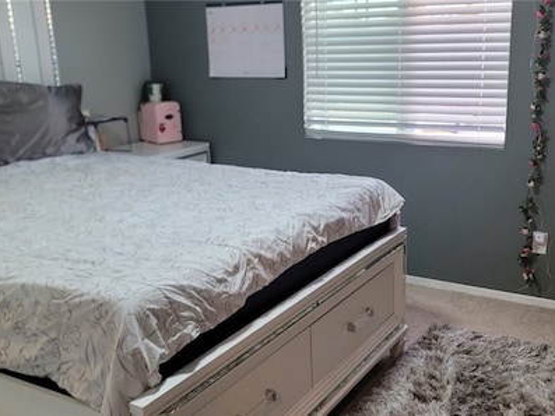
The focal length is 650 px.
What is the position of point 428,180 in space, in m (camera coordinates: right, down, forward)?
(0.79, -0.14, 3.35)

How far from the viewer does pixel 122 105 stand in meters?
4.06

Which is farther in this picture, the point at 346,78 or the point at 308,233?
the point at 346,78

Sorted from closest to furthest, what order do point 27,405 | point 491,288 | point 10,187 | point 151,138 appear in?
point 27,405, point 10,187, point 491,288, point 151,138

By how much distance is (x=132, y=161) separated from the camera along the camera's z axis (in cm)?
322

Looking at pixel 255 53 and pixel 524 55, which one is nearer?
pixel 524 55

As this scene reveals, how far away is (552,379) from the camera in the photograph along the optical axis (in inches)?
96.4

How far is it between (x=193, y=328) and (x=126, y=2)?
2.93m

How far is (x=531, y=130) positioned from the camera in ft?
9.84

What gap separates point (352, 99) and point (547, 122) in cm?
104

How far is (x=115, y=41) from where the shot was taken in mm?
3941

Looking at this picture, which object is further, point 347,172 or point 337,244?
point 347,172

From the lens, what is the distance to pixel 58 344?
1557 millimetres

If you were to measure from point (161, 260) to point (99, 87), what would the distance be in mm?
2422

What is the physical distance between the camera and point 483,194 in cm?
321

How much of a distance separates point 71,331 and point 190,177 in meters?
1.32

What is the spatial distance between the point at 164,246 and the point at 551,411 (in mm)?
1476

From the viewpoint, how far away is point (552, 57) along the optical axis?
2876 mm

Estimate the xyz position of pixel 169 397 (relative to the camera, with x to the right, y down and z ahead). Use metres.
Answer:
(-0.25, 0.44, 1.51)

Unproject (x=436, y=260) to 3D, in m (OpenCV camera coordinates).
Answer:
(0.85, 0.28, 3.44)

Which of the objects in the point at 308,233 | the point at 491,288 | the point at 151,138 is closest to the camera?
the point at 308,233

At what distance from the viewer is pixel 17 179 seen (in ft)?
9.34

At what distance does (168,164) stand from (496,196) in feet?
5.29
